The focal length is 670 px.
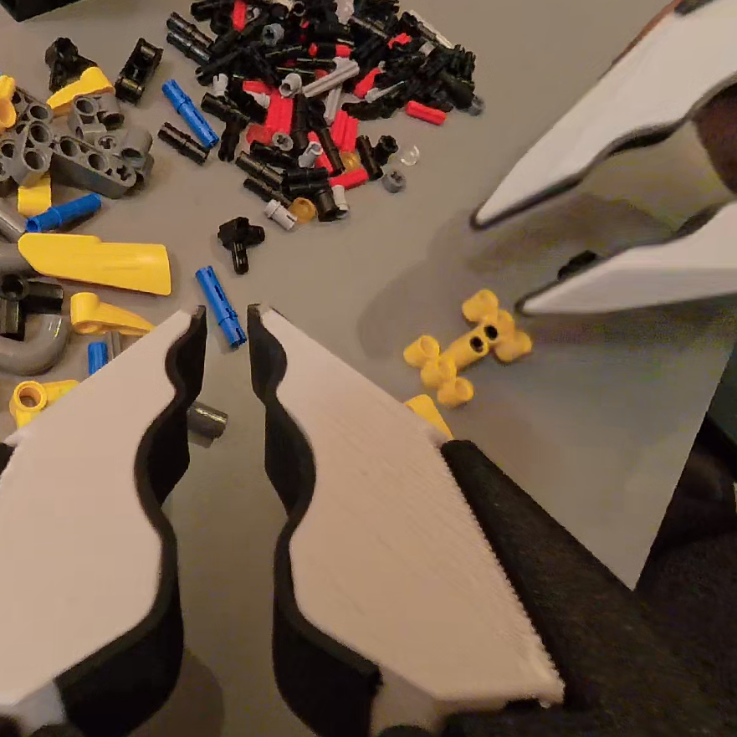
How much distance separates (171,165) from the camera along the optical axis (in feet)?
0.642

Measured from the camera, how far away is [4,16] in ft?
0.604

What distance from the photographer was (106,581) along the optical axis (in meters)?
0.070

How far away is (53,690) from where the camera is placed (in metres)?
0.059

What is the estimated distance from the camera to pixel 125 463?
0.283 ft

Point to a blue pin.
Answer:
[219, 307]

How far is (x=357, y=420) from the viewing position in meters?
0.102

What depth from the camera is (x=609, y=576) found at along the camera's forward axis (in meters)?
0.083

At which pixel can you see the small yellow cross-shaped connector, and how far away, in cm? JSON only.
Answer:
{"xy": [469, 348], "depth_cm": 21.2}

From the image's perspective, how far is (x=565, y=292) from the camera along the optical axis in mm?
189
